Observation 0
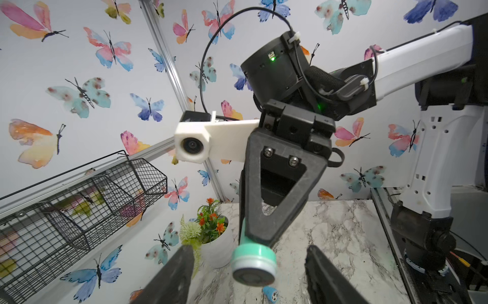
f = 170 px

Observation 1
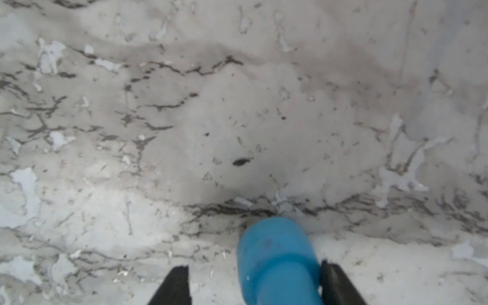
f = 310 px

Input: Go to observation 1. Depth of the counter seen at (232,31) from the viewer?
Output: 8.9 centimetres
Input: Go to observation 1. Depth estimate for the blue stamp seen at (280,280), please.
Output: 8.8 centimetres
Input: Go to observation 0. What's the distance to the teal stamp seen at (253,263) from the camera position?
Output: 7.9 centimetres
